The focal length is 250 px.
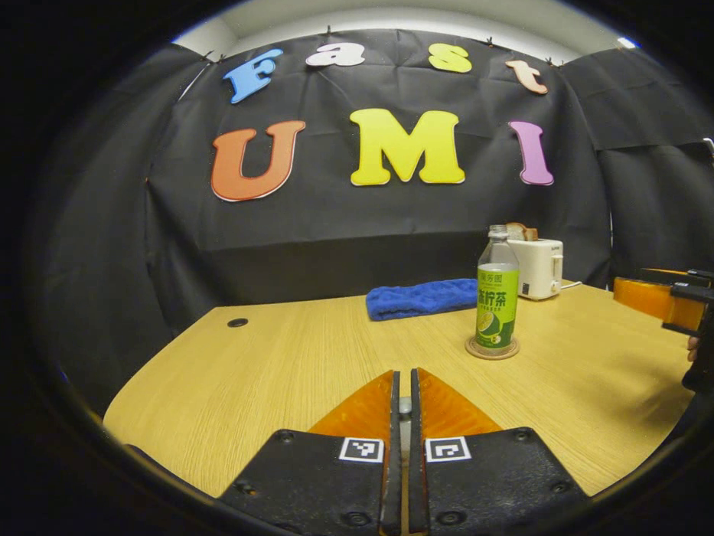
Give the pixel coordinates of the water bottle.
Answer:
[497, 287]

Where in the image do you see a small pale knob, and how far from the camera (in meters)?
(403,410), 0.097 meters

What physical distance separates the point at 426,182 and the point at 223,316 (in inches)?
26.73

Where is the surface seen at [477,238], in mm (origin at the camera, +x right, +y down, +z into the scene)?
(343, -100, 635)

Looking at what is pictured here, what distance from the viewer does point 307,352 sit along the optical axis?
0.37 metres

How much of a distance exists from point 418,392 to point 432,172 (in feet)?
2.15

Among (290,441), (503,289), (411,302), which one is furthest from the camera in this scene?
(411,302)

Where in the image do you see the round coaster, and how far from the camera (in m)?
(493, 355), 0.279 m

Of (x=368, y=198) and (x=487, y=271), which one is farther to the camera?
(x=368, y=198)

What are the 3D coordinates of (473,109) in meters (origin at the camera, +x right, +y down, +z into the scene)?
(0.356, -0.624, 0.593)

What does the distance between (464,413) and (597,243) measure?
3.084ft

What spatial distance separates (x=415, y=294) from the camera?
542 millimetres

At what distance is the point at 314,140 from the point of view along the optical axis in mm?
614

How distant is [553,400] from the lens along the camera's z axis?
161mm

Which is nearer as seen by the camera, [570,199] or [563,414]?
[563,414]

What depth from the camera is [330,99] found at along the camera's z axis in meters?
0.60

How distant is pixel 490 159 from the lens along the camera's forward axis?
0.61 meters

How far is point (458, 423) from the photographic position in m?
0.08

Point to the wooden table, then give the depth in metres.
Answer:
(281, 367), 0.323 metres

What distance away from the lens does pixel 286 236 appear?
0.62 m

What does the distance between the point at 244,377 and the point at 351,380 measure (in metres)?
0.16
